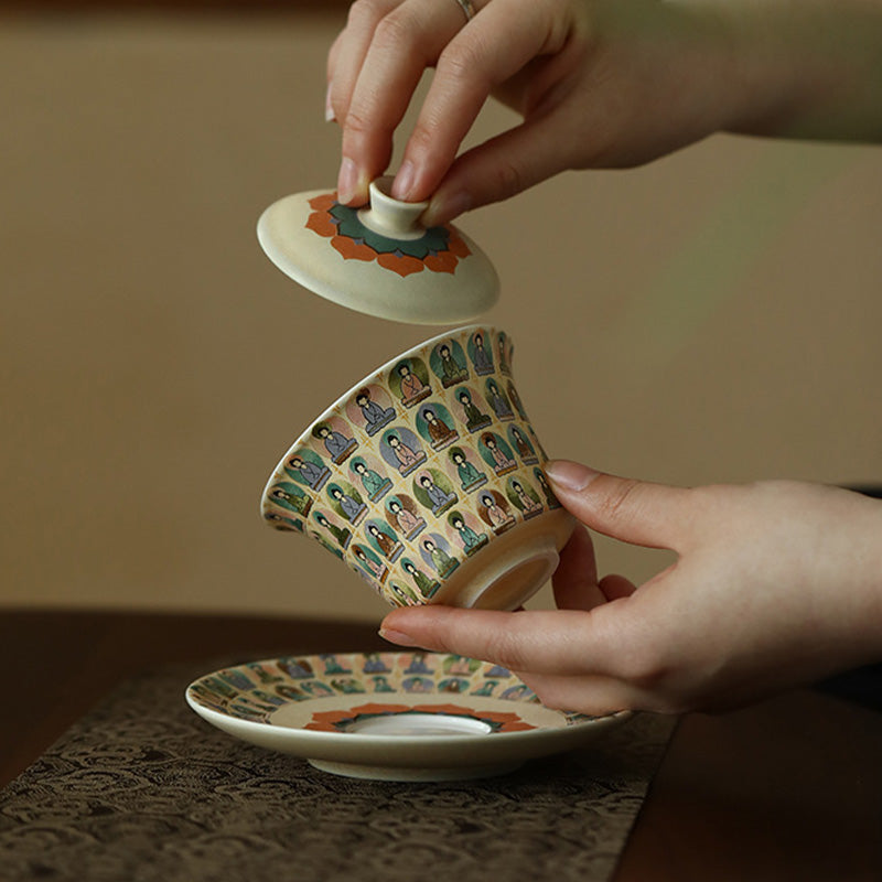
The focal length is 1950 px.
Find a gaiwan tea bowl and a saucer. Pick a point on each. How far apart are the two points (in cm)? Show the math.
Gaiwan tea bowl: pixel (429, 480), depth ≈ 53.8 cm
Saucer: pixel (391, 714), depth ≈ 59.7 cm
Gap in the image plane ≈ 7.4 cm
Depth gap = 59.7 − 53.8 = 5.9 cm
Distance = √(gap in the image plane² + depth gap²) = √(7.4² + 5.9²) = 9.5 cm
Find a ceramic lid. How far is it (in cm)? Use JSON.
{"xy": [378, 258], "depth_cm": 54.1}
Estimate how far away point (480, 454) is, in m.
0.542
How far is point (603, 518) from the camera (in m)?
0.552
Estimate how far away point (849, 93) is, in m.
0.783
